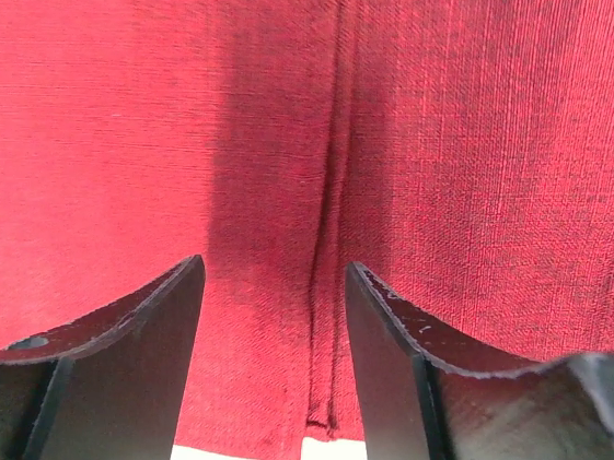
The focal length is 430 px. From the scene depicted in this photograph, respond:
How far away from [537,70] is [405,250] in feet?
0.231

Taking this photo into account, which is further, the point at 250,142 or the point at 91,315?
the point at 250,142

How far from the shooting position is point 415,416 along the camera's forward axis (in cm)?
6.6

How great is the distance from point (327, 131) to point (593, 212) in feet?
0.299

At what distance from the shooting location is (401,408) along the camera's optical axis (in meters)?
0.075

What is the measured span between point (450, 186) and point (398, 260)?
32 mm

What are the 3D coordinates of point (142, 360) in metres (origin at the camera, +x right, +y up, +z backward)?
(-0.035, -0.028, -0.090)

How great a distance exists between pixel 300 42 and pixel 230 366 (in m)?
0.133

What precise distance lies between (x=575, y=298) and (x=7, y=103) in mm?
223

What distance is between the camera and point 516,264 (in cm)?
15.1

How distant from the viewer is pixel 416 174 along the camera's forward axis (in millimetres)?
146

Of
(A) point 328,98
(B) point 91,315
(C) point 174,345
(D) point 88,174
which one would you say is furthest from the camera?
(D) point 88,174

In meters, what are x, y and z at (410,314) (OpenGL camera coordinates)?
(0.023, -0.019, -0.097)

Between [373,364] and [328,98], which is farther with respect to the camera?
[328,98]

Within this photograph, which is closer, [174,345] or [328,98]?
[174,345]

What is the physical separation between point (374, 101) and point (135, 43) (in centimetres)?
8.6

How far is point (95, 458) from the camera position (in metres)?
0.073

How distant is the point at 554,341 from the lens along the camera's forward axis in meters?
0.159

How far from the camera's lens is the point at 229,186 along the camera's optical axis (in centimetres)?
15.4

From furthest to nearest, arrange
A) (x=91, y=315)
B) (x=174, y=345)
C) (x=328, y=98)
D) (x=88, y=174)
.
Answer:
(x=88, y=174)
(x=328, y=98)
(x=174, y=345)
(x=91, y=315)

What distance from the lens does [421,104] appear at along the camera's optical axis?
13.9 centimetres

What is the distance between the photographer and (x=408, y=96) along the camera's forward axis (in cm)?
13.9

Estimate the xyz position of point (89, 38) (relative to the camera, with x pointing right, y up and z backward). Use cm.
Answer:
(-7.8, 6.9, -14.8)
